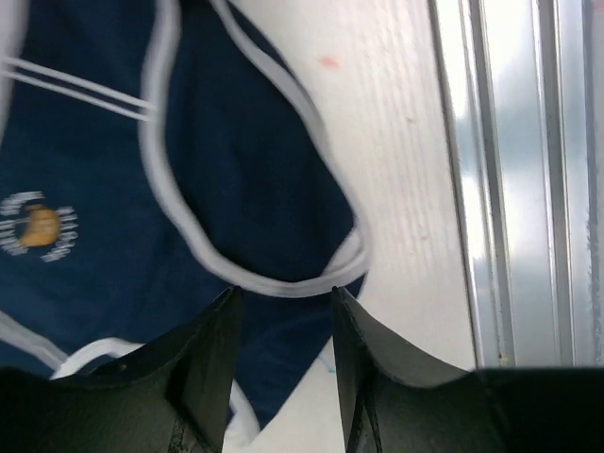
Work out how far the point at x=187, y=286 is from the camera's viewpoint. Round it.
0.20 metres

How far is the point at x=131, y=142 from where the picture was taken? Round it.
0.19 metres

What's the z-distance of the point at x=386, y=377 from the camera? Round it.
0.06 metres

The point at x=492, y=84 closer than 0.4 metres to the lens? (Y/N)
Y

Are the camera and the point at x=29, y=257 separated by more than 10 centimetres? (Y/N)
Y

